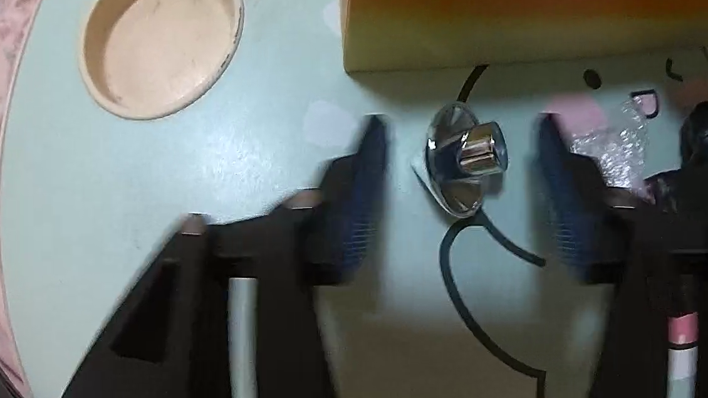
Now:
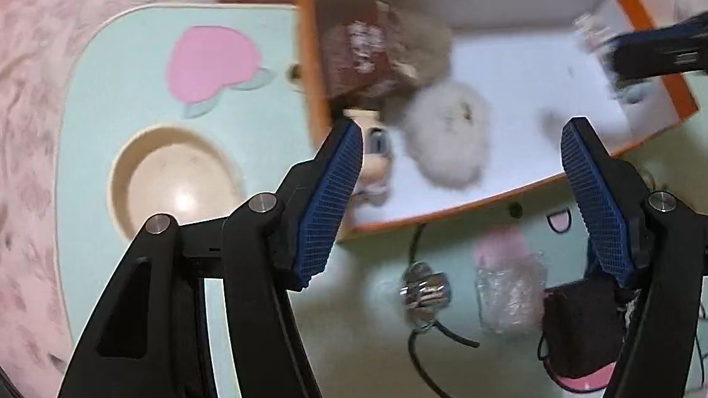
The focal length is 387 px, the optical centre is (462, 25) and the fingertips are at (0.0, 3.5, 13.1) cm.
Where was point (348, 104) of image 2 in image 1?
out of view
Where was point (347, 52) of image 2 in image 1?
out of view
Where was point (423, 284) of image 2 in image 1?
[464, 138]
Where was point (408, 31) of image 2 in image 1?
out of view
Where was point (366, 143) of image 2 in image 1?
out of view
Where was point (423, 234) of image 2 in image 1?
[477, 83]
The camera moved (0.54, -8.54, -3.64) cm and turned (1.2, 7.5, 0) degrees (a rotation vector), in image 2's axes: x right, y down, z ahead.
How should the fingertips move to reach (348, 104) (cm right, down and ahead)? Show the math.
Same point in image 1: out of view, so can't triangulate
Depth by eye ≈ 18.6 cm
Right of the camera ≈ -5.7 cm
Down from the camera ≈ 4.0 cm
Offset = (right, down, depth) - fingertips = (-5.7, 4.0, 18.6) - (0.0, 3.5, 13.1) = (-5.7, 0.5, 5.5) cm
Between the fingers? no
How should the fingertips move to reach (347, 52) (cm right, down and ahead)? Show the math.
Same point in image 1: out of view, so can't triangulate
Depth by eye ≈ 19.0 cm
Right of the camera ≈ -5.8 cm
Down from the camera ≈ 1.4 cm
Offset = (right, down, depth) - fingertips = (-5.8, 1.4, 19.0) - (0.0, 3.5, 13.1) = (-5.8, -2.1, 5.9) cm
Between the fingers? no
